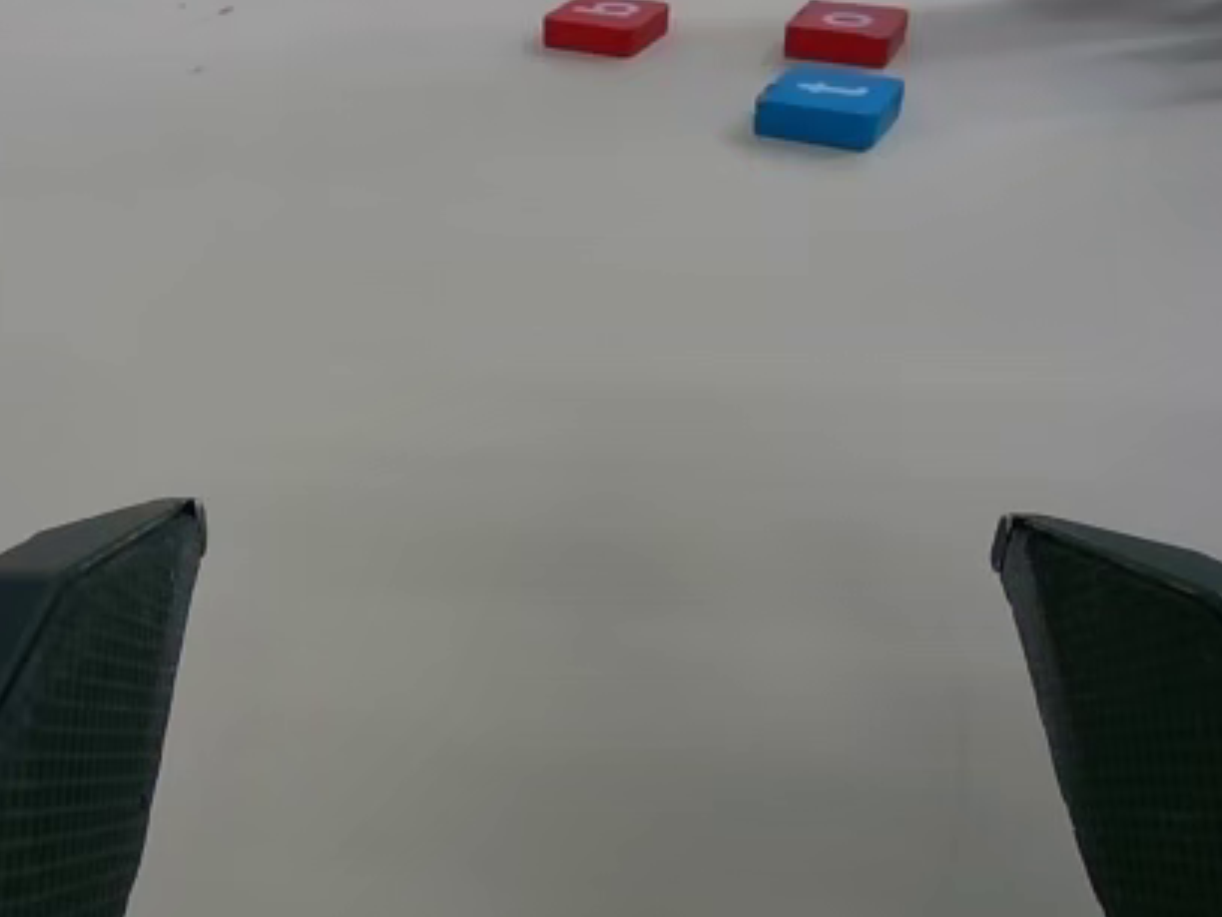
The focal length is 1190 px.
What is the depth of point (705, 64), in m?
0.352
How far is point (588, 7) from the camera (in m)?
0.370
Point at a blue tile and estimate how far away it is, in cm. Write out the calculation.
Pixel: (816, 103)
Edge pixels: (763, 96), (896, 116)
Size in pixels = sqrt((896 - 763)^2 + (116 - 96)^2) = 134 px
Actual size ≈ 3.4 cm
Depth = focal length * actual size / size in pixels = 1190 * 3.4 / 134 = 30.2 cm
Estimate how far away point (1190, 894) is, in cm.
7.4
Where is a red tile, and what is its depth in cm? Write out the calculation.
Pixel: (597, 22)
Edge pixels: (547, 20), (666, 30)
Size in pixels = sqrt((666 - 547)^2 + (30 - 20)^2) = 119 px
Actual size ≈ 3.8 cm
Depth = focal length * actual size / size in pixels = 1190 * 3.8 / 119 = 38.0 cm
